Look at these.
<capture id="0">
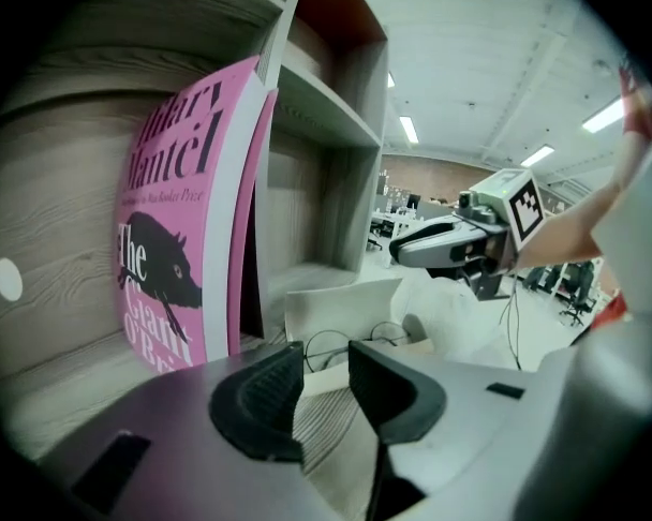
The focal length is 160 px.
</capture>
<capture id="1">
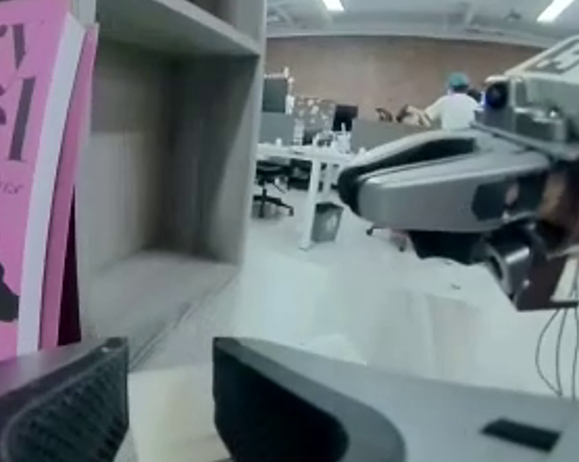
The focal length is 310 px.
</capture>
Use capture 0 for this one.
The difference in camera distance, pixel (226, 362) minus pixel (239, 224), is -0.028 meters.
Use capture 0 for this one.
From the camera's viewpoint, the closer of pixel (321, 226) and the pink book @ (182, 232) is the pink book @ (182, 232).
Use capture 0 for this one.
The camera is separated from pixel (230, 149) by 0.068 meters.
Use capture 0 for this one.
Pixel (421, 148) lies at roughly 3.502 meters from the camera.
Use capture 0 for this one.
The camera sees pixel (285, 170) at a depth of 0.275 meters.
